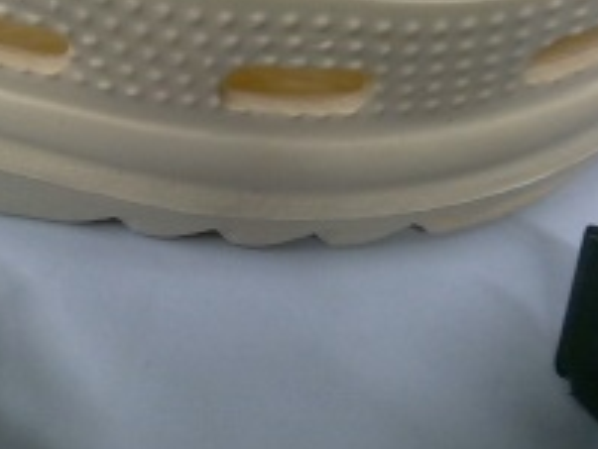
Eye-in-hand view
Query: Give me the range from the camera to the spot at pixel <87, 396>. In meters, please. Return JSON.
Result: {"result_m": 0.116}
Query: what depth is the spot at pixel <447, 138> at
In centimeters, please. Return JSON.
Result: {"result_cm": 11.3}
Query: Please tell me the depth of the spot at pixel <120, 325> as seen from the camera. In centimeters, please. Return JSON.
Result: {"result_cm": 12.3}
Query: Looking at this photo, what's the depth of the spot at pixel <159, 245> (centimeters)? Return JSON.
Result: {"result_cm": 13.0}
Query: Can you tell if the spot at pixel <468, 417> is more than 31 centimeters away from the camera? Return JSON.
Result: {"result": false}
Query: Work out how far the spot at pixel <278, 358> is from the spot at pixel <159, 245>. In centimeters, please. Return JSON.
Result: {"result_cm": 3.3}
